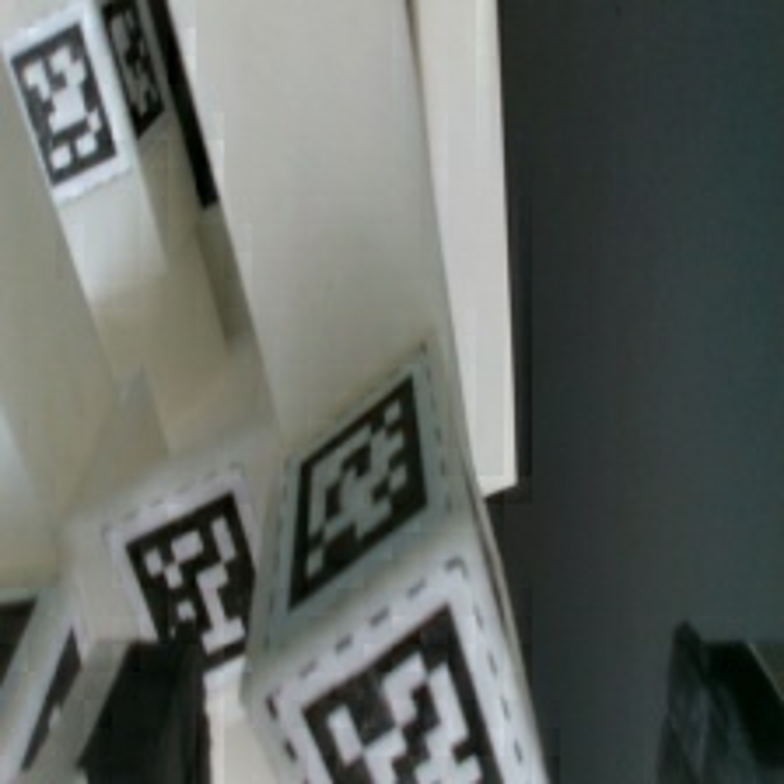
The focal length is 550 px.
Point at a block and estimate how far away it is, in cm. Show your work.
Location: (383, 649)
Opposite edges: (252, 615), (491, 563)
Size in pixels = √((491 − 252)² + (615 − 563)²) = 245 px
Real size ≈ 3.4 cm
Depth = focal length × real size / size in pixels = 550 × 3.4 / 245 = 7.6 cm
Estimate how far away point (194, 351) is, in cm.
17.5
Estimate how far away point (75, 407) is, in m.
0.108
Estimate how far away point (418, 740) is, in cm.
7.4
